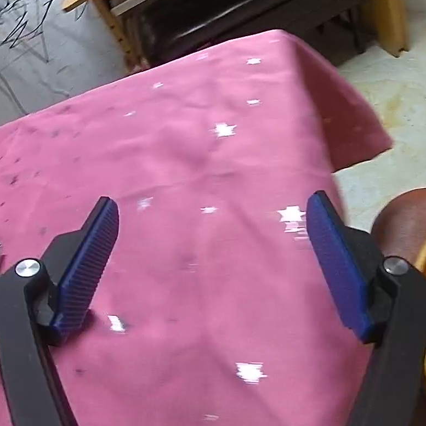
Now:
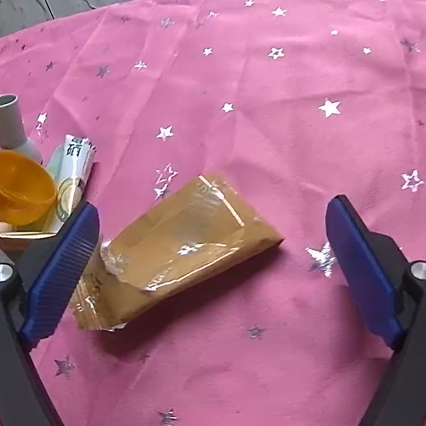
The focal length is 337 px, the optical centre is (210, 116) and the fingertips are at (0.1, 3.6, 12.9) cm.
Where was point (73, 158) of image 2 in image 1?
out of view
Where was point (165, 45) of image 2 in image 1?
[53, 155]
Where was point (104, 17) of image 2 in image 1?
[20, 129]
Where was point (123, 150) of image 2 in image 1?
[19, 245]
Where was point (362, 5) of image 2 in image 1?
[198, 93]
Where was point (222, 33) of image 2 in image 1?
[89, 140]
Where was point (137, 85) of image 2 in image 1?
[32, 191]
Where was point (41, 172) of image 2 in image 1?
out of view
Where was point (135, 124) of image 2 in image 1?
[27, 224]
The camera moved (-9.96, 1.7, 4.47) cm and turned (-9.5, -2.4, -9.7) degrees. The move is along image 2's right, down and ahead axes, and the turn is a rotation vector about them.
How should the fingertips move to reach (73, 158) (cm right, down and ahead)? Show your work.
In image 1: out of view, so can't triangulate
Depth by eye ≈ 17.1 cm
Right of the camera ≈ -7.4 cm
Down from the camera ≈ 2.3 cm
From the fingertips = (right, down, depth) − fingertips = (-7.4, 2.3, 17.1) − (0.1, 3.6, 12.9) = (-7.5, -1.3, 4.2) cm
Between the fingers? no
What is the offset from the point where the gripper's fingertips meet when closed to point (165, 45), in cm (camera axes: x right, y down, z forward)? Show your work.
In image 1: (53, 155)
Lens distortion: too large to triangulate
Depth by eye ≈ 24.7 cm
Right of the camera = (x − centre x) × depth ÷ focal length = (165 − 210) × 24.7 ÷ 337 = -3.3 cm
Down from the camera = (y − centre y) × depth ÷ focal length = (45 − 116) × 24.7 ÷ 337 = -5.2 cm
From the fingertips = (right, down, depth) − fingertips = (-3.3, -5.2, 24.7) − (0.1, 3.6, 12.9) = (-3.4, -8.8, 11.8) cm
Between the fingers? no
